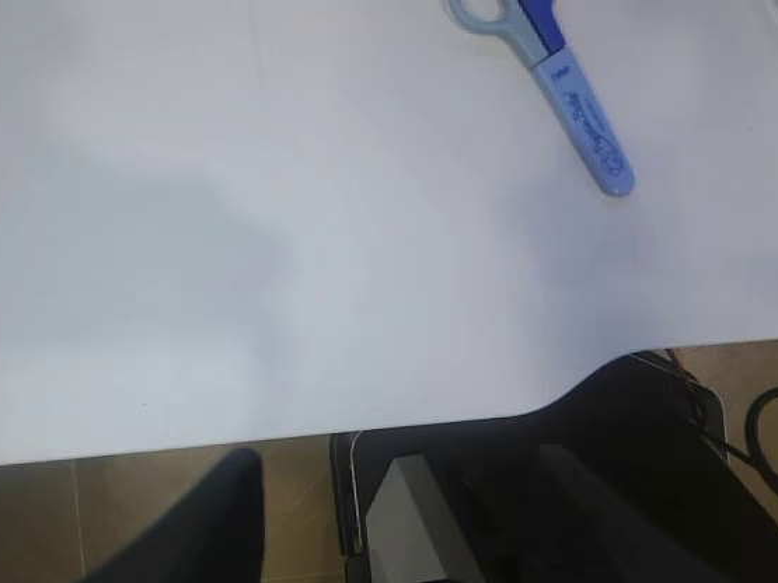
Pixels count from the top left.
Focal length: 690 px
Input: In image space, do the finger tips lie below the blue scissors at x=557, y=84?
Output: Yes.
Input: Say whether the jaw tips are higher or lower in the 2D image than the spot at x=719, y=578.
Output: Higher.
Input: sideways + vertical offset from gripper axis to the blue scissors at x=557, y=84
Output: Right by 7.1 centimeters, up by 5.8 centimeters.
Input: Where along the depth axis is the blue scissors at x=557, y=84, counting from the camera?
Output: ~29.9 centimeters.
